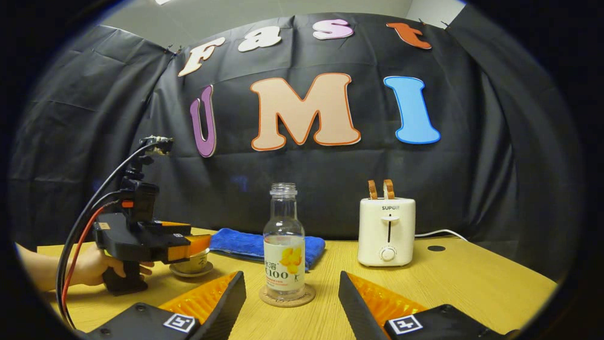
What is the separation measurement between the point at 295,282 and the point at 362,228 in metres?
0.219

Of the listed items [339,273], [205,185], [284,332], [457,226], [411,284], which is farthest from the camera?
[205,185]

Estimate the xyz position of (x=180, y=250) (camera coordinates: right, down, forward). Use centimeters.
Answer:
(-19.6, 14.0, 23.8)

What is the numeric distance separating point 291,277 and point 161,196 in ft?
2.898

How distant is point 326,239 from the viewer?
2.137 feet

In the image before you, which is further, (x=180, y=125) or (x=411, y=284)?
(x=180, y=125)

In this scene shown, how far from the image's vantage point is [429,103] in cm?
57.1

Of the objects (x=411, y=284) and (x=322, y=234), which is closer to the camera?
(x=411, y=284)

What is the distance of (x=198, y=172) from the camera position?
0.754 m

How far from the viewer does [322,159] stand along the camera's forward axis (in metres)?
0.645

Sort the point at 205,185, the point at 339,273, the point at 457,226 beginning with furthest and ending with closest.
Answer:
the point at 205,185
the point at 457,226
the point at 339,273

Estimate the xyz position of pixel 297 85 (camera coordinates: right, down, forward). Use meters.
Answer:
(-0.016, -0.372, 0.684)

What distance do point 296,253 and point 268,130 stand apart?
1.771ft

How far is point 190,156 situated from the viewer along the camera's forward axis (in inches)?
30.37

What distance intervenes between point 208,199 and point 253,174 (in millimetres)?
251

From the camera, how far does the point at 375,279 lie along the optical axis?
0.312 meters

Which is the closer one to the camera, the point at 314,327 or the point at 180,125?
the point at 314,327

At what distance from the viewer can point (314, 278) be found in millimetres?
342

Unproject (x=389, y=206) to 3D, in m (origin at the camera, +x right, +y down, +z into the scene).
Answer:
(0.184, 0.082, 0.366)

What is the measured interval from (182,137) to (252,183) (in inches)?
18.89

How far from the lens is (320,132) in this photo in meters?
0.649

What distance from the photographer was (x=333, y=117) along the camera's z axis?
642 millimetres

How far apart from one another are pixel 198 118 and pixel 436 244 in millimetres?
1122
